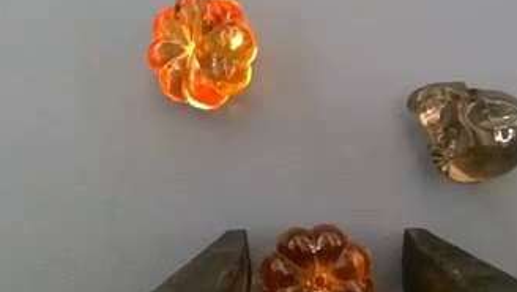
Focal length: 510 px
Should I tell a person facing the camera to turn to their right from the orange pumpkin to find the grey skull? no
If the camera image were flipped horizontally, on which side of the grey skull would the orange pumpkin appear, left or right? right
If the photo were flipped upside down, which of the grey skull or the orange pumpkin would end up nearer the bottom edge? the grey skull
